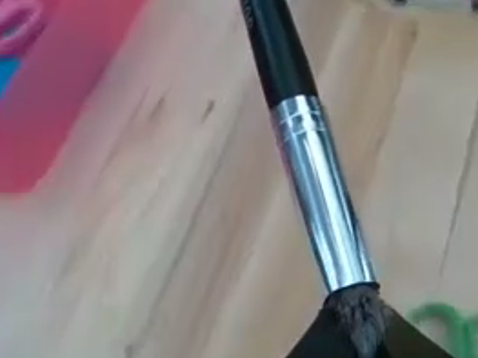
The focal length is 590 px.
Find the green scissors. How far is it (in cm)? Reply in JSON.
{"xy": [462, 326], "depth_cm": 26.8}
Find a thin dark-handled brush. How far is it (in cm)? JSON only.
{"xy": [353, 302], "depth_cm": 10.2}
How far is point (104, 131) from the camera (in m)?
0.308
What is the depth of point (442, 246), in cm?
28.9
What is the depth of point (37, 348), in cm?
25.6
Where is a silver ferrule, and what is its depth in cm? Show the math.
Pixel: (300, 122)
Endpoints: (297, 201), (346, 185)
Size in the image = √((346 − 297)² + (201 − 185)²) = 52 px
Real size ≈ 1.0 cm
Distance from the camera = focal length × real size ÷ size in the image = 590 × 1.0 ÷ 52 = 11.3 cm
